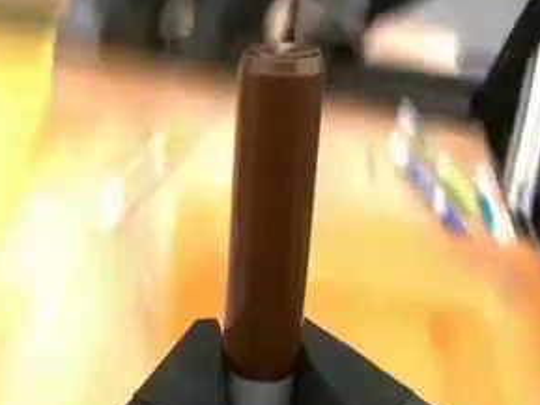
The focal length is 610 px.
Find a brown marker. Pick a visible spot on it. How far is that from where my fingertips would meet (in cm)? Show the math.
Where the fingertips would meet: at (246, 341), depth: about 11.0 cm
Brown marker: at (283, 77), depth: about 7.8 cm
Forward = object depth - fingertip depth = 7.8 - 11.0 = -3.2 cm
Right of the fingertips: about 0.2 cm
Down from the fingertips: about -3.9 cm
Straight-line distance = sqrt(forward^2 + right^2 + down^2) = sqrt((-3.2)^2 + 0.2^2 + (-3.9)^2) = 5.0 cm
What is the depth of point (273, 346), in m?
0.088
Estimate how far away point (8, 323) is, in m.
0.383
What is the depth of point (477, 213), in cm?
51.7
